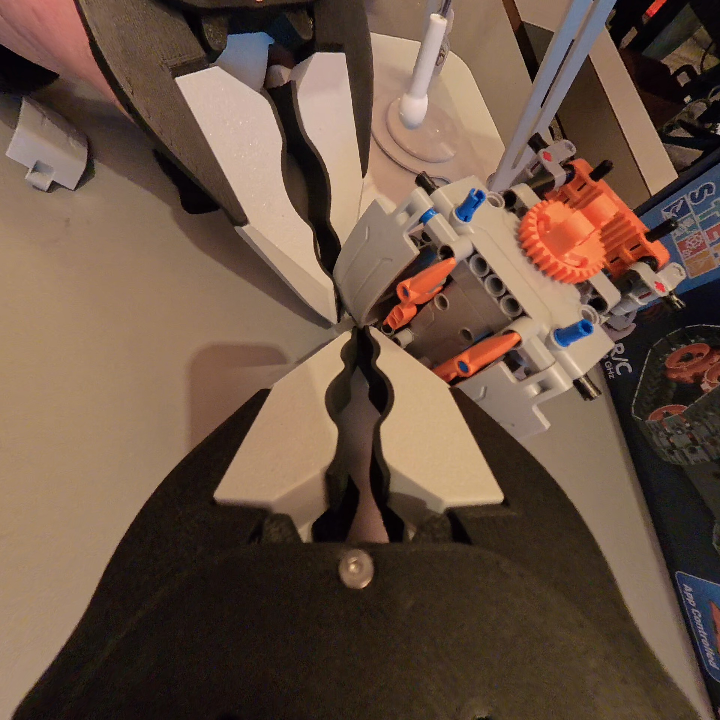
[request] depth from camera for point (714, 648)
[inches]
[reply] 6.6
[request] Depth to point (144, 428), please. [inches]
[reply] 5.4
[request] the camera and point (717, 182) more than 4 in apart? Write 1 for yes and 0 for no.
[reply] 1
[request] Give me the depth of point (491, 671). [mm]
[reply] 40
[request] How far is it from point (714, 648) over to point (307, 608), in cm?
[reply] 26.9
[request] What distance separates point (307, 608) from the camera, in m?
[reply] 0.045
